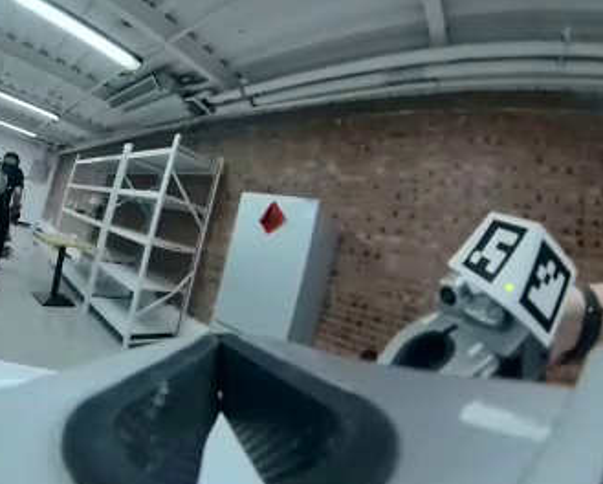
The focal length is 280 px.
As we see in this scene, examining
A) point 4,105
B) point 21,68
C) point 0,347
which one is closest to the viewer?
point 0,347

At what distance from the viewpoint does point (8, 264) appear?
2361mm

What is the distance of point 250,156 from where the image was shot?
2.500m

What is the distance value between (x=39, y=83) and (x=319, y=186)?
13.907 ft

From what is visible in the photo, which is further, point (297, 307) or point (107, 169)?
point (107, 169)

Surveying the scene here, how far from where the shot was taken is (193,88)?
2457 mm

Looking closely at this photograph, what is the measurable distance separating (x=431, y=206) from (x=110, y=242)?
3.787 metres

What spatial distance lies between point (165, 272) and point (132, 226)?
3.012 feet

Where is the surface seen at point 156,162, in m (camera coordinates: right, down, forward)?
(-1.408, -0.787, 2.389)

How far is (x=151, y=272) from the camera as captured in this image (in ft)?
9.127

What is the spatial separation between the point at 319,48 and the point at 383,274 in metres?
1.802

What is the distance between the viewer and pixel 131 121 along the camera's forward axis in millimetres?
3255

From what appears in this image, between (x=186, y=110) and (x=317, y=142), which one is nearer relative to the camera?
(x=317, y=142)

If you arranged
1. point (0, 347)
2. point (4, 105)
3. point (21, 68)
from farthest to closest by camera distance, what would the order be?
1. point (4, 105)
2. point (21, 68)
3. point (0, 347)

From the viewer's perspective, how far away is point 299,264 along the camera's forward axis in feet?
4.890

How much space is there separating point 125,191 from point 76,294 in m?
1.525

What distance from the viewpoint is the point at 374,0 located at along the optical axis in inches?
57.59

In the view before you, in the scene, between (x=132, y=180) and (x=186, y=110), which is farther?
(x=132, y=180)

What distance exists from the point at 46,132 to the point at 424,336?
5.782 metres

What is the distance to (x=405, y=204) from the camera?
189.1cm

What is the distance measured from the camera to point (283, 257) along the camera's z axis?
1.532 m

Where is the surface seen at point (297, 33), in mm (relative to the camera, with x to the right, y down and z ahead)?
(71, -1601, 1839)

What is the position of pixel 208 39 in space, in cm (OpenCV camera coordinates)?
(-71.0, -177.1, 191.4)
